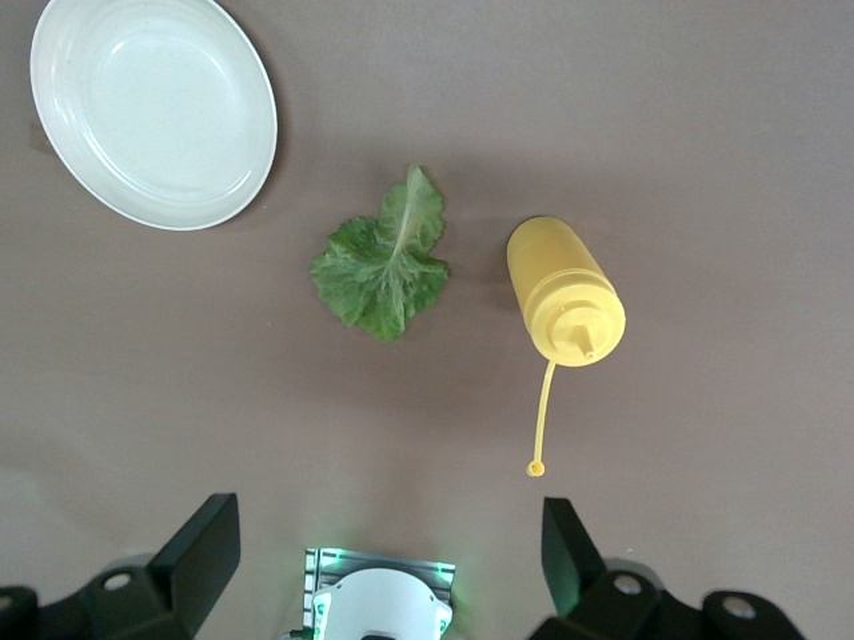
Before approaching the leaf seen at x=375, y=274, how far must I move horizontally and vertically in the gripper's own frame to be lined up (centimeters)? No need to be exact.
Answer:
Left 4 centimeters, up 7 centimeters.
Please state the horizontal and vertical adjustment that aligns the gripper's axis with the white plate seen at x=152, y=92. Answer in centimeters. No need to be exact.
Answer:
Left 22 centimeters, up 22 centimeters.
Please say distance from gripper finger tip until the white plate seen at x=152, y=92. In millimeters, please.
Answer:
429 millimeters.
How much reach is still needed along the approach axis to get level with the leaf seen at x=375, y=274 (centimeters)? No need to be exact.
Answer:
33 centimeters.
